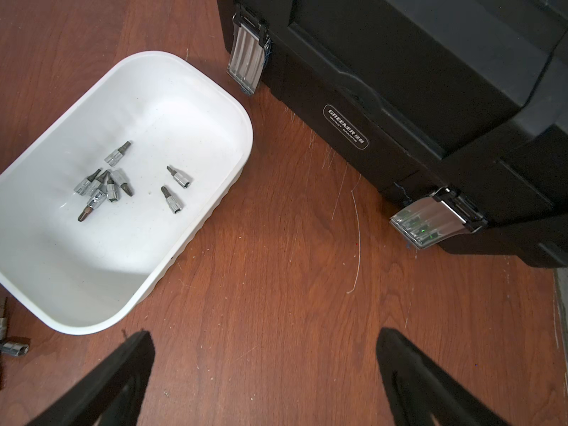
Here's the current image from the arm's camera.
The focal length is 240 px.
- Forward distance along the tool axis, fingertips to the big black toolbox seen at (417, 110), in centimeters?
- Something like 13.2 centimeters.
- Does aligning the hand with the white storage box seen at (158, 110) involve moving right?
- no
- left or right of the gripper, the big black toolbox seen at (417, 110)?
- It's right for the big black toolbox seen at (417, 110).
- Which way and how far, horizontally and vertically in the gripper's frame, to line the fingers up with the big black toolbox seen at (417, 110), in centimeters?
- The sideways and vertical offset from the gripper's axis to the big black toolbox seen at (417, 110) is 11.2 centimeters right and 7.0 centimeters up.
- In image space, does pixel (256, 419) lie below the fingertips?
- Yes.
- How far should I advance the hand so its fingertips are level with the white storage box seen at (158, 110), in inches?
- About 10.2 inches, forward only.
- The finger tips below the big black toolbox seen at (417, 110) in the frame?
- Yes.
